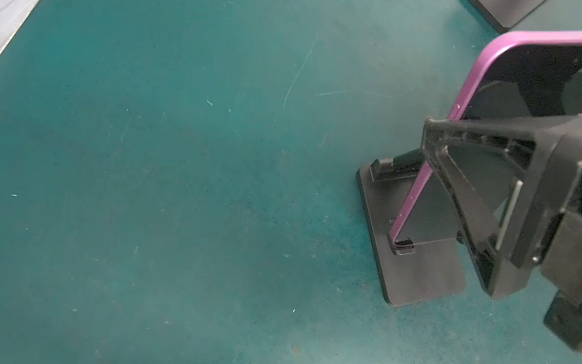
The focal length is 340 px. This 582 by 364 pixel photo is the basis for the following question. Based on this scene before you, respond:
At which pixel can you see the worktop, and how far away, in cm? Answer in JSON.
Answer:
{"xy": [178, 177], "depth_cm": 28.7}

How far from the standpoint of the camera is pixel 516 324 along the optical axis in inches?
10.54

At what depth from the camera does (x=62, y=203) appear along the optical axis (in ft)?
0.896

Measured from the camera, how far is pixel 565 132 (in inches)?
3.67

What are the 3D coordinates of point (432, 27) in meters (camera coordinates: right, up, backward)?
(0.151, 0.152, -0.366)

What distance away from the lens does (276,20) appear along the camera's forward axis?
1.144ft

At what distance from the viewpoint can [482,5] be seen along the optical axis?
374mm

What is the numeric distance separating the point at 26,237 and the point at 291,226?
192mm

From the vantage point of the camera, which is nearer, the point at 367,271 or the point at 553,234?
the point at 553,234

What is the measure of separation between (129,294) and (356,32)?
0.301 m

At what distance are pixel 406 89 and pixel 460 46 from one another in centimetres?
8.7

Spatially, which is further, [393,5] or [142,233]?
[393,5]

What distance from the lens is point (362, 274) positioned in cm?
27.2

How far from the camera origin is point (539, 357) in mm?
260

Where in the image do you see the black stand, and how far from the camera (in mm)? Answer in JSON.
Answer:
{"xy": [422, 272], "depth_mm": 269}

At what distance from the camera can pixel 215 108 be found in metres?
0.311

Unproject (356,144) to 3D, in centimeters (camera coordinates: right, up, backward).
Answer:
(6.0, 3.1, -31.1)

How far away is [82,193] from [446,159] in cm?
26.0

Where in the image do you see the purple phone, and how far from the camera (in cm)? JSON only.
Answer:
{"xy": [534, 72], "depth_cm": 13.7}

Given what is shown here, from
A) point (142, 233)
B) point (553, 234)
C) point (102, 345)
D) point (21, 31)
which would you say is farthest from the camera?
point (21, 31)
